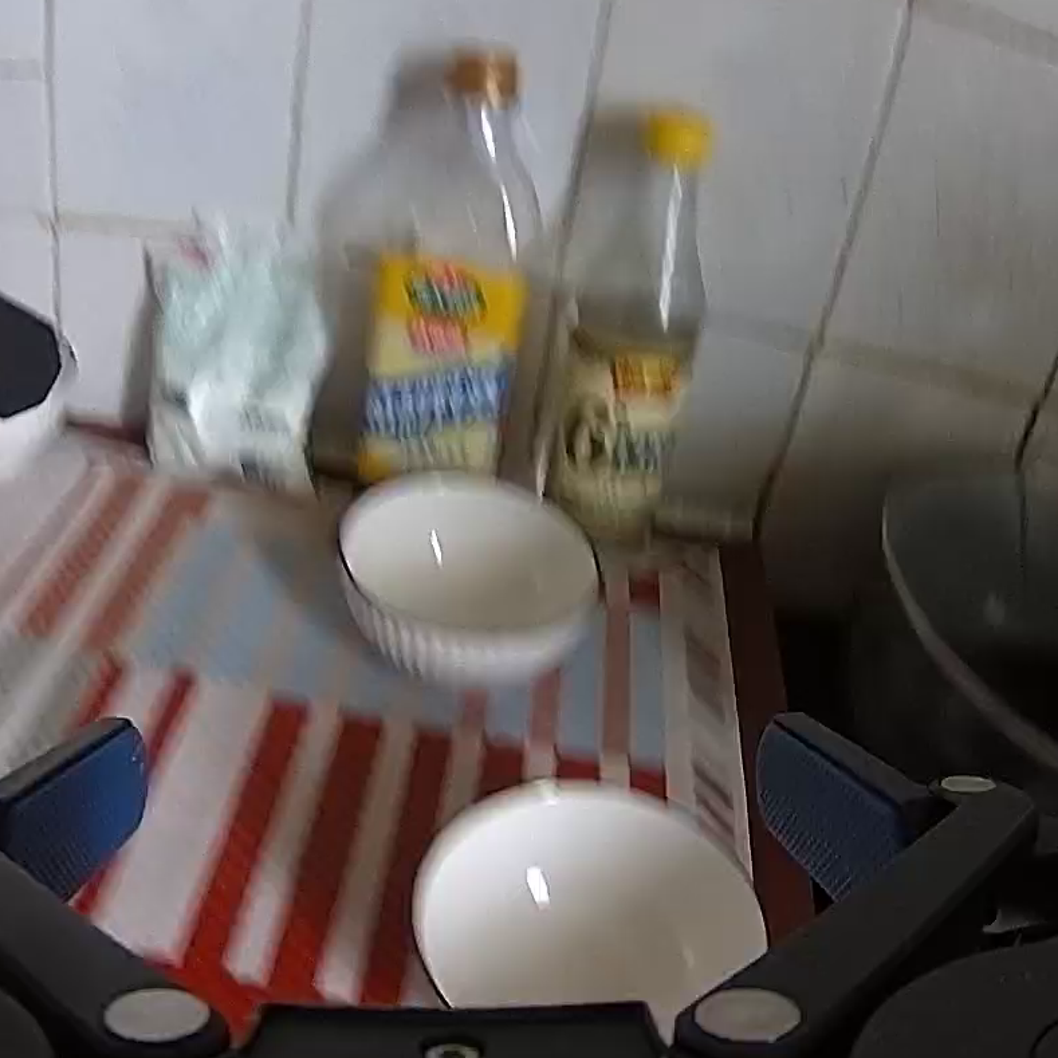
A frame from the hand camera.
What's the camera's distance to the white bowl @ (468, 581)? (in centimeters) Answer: 49.4 cm
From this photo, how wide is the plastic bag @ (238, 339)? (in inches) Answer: 4.0 in
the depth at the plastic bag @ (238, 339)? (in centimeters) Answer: 54.9 cm
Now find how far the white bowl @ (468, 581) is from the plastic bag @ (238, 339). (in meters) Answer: 0.191 m
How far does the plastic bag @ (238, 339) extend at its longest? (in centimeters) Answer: 14.3 cm
